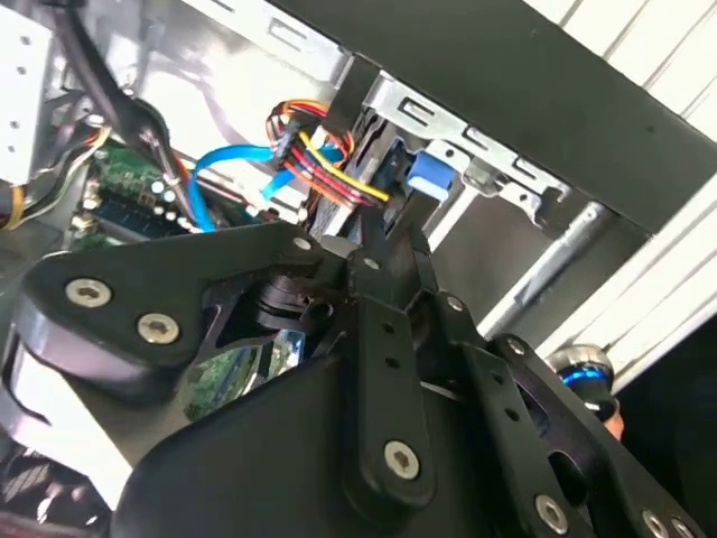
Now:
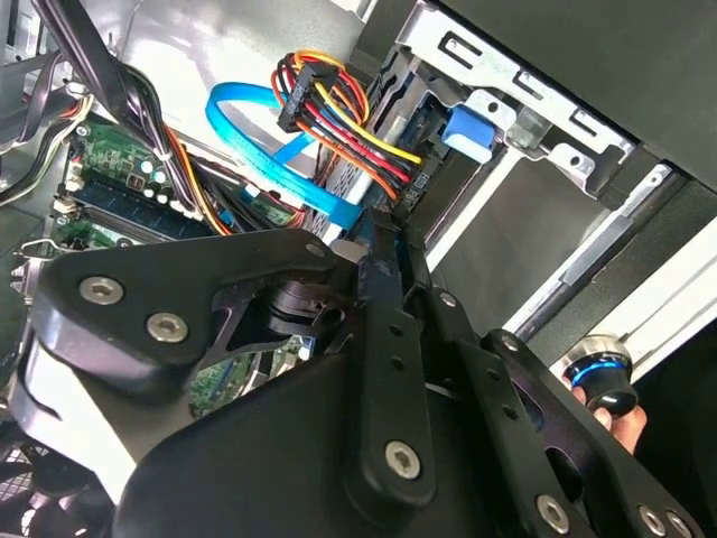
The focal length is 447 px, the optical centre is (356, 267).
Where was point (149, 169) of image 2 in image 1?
[159, 189]
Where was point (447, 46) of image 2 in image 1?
[405, 108]
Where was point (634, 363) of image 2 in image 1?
[616, 373]
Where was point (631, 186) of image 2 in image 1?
[570, 220]
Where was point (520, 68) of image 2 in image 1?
[467, 125]
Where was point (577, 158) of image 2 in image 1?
[525, 195]
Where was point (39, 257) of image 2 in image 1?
hidden
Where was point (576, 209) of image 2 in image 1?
[534, 235]
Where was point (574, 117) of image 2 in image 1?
[515, 163]
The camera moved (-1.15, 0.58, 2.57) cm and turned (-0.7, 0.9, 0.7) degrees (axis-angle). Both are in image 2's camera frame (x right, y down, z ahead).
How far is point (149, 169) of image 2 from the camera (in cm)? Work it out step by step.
Match in image 1: (159, 189)
Lens distortion: small
With the camera's turn undone = (159, 189) rotated by (0.7, -0.9, -0.7) degrees = (149, 185)
Shift in y = 185 - 169 = 16 px
Pixels from centre = 185 - 267 = -82 px
Depth = (focal length * move down - pixels from centre * move ahead) / shift = (447 * 0.58 - (-82) * 2.57) / 16 = (259.26 - (-210.74)) / 16 = 470 / 16 = 29.4 cm
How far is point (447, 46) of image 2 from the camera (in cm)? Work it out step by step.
Match in image 1: (405, 108)
Lens distortion: small
With the camera's turn undone = (405, 108) rotated by (0.7, -0.9, -0.7) degrees = (396, 102)
Shift in y = 102 - 46 = 56 px
Pixels from centre = 102 - 267 = -165 px
Depth = (focal length * move down - pixels from centre * move ahead) / shift = (447 * 0.58 - (-165) * 2.57) / 56 = (259.26 - (-424.05)) / 56 = 683.31 / 56 = 12.2 cm
